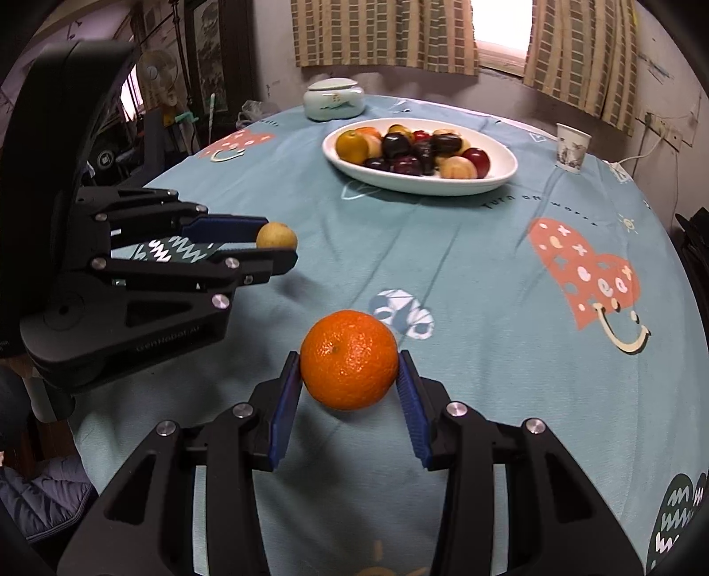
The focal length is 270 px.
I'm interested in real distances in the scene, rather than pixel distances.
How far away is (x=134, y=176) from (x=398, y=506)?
8.120ft

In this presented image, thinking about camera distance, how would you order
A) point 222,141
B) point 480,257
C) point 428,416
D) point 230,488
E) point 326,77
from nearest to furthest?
1. point 230,488
2. point 428,416
3. point 480,257
4. point 222,141
5. point 326,77

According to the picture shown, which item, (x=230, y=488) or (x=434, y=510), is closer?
(x=230, y=488)

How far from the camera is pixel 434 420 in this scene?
0.073 m

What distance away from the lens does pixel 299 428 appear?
0.431 feet

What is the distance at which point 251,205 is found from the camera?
27.9 centimetres

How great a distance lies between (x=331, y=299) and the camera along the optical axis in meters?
0.190

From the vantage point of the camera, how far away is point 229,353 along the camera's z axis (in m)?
0.162

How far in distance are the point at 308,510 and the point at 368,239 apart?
0.655ft

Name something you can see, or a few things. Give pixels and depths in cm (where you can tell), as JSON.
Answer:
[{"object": "cup", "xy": [572, 147]}, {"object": "plate", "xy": [496, 180], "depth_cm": 23.0}, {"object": "jar", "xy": [333, 99], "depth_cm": 45.0}, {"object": "orange mandarin", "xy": [349, 360], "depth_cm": 10.5}]

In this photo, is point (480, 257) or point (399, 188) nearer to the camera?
point (480, 257)

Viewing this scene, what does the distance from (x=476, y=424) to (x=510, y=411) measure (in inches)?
3.52

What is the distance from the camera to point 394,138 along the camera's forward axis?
269 millimetres

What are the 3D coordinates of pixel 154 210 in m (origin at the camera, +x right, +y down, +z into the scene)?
(-0.107, -0.043, 0.116)

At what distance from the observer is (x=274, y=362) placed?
0.519 ft

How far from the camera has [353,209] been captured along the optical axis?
0.846 ft

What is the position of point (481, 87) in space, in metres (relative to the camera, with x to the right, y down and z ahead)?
(0.524, -0.815, 0.781)

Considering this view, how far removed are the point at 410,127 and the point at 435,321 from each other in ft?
1.183
